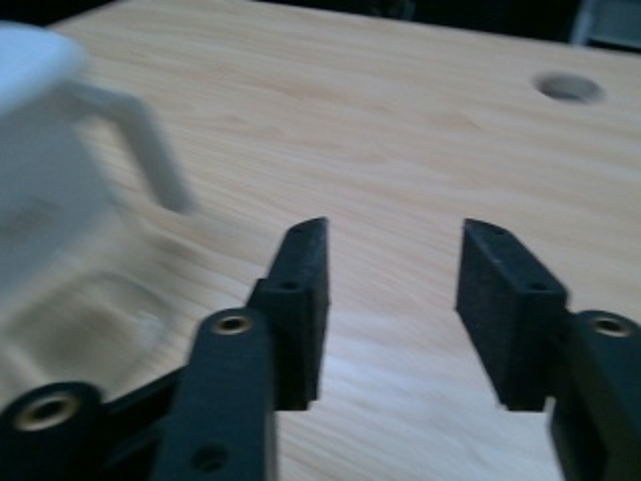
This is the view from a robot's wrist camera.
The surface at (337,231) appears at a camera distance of 24 cm.
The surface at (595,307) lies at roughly 19 cm from the camera.
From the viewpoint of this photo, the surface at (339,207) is 26 cm away.
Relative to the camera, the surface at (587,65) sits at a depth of 35 cm.
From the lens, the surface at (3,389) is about 20 cm away.
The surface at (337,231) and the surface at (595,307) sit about 13 cm from each other.
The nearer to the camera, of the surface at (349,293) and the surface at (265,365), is the surface at (265,365).
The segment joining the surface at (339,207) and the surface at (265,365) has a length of 20 cm.
